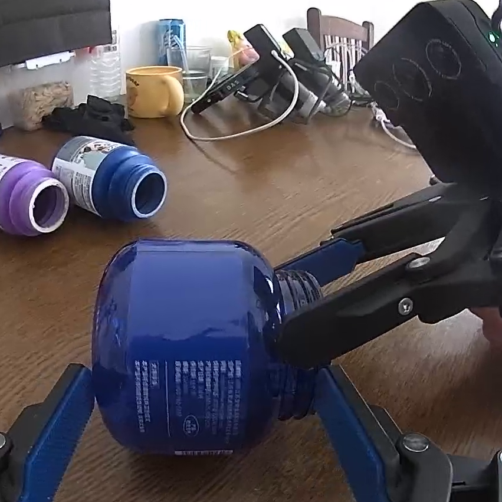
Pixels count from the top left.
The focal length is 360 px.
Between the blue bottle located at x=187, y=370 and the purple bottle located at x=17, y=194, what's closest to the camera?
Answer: The blue bottle is closer to the camera.
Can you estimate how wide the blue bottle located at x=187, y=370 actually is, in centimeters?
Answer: Maybe 5.8 cm.
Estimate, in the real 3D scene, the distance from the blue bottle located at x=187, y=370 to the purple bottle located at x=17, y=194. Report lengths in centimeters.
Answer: Roughly 20.7 cm.
